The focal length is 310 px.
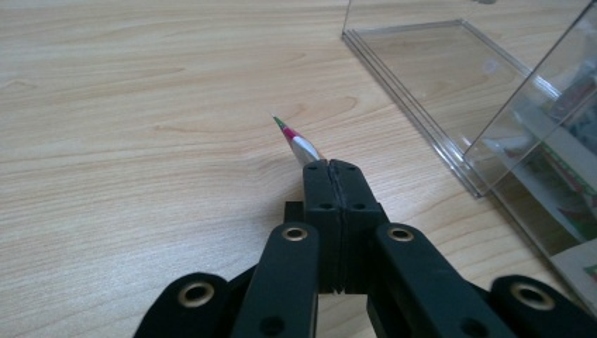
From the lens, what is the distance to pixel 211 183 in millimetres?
169

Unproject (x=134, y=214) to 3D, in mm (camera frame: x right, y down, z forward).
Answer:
(-82, 23, 153)

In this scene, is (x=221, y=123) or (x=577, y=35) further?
(x=221, y=123)

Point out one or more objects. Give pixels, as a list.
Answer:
- thin flat packet (299, 144)

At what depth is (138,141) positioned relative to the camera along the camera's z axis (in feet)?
0.593

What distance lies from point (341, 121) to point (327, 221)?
0.141 metres

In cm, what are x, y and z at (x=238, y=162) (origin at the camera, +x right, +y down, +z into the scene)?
(-3.5, -0.4, 18.0)

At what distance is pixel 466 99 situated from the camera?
246 mm

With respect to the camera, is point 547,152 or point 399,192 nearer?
point 547,152

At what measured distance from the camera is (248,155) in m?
0.184

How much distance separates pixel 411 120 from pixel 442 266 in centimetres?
17.8

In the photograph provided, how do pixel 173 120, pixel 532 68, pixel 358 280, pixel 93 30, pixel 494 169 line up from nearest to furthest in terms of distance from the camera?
pixel 358 280, pixel 494 169, pixel 173 120, pixel 93 30, pixel 532 68

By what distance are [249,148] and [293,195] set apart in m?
0.042

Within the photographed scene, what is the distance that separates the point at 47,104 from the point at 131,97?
4.8cm

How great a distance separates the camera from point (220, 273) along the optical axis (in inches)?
5.53

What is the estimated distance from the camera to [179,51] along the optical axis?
238 mm

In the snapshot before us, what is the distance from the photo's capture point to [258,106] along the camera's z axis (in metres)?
0.212

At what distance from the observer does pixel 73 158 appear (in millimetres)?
168
